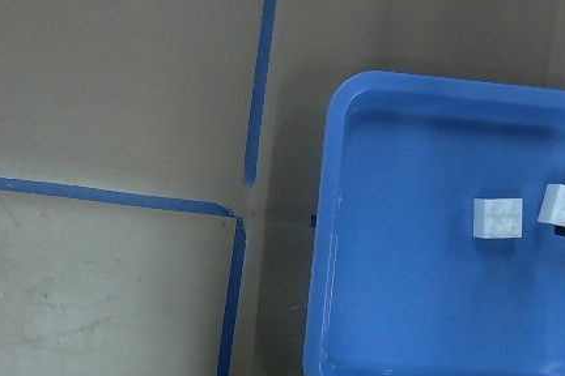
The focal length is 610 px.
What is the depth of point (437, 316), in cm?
49.7
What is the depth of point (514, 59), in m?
0.48
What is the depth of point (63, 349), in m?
0.48
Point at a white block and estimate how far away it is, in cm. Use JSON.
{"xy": [496, 217], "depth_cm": 47.7}
